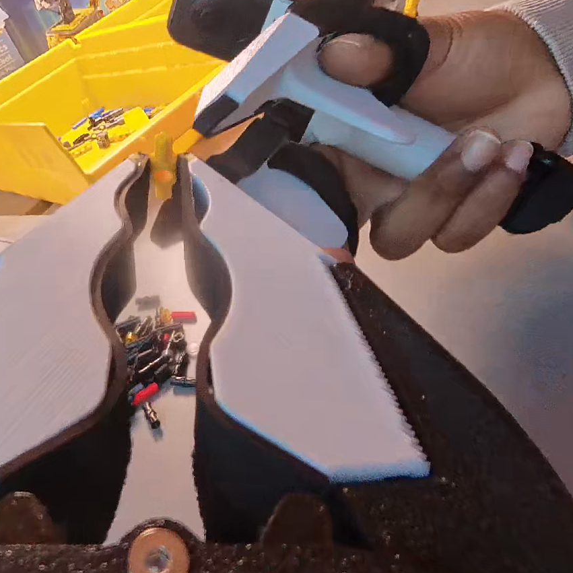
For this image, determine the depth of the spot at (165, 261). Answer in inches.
Estimated at 14.8 inches.

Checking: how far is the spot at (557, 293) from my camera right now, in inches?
That's 10.6 inches.

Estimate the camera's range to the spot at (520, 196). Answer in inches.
Around 9.4 inches.

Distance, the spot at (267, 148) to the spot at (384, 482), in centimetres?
approx 17.1 centimetres

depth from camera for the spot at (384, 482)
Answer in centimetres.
Maybe 7.1 centimetres.

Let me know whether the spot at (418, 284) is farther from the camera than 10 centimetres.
yes

